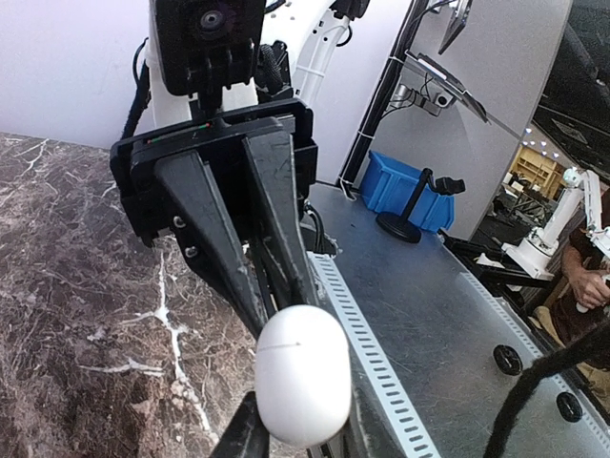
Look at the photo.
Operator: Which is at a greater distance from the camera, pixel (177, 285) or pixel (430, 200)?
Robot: Pixel (430, 200).
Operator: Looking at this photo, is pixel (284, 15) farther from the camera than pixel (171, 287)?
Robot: Nope.
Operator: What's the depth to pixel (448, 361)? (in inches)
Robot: 14.4 inches.
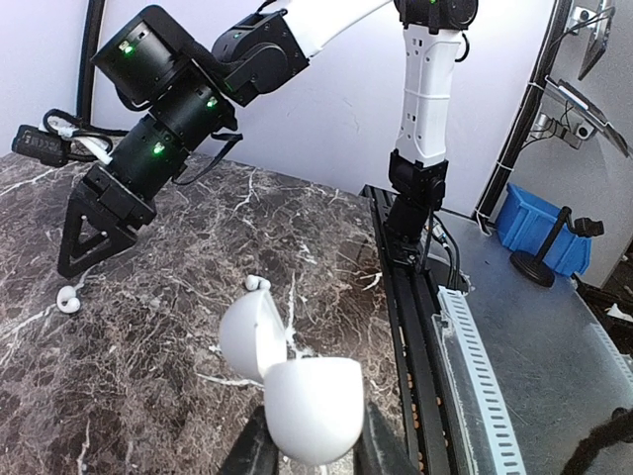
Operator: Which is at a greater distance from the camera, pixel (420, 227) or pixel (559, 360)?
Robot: Pixel (420, 227).
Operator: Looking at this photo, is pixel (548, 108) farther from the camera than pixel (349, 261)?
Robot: Yep.
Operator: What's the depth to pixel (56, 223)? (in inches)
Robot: 13.7 inches.
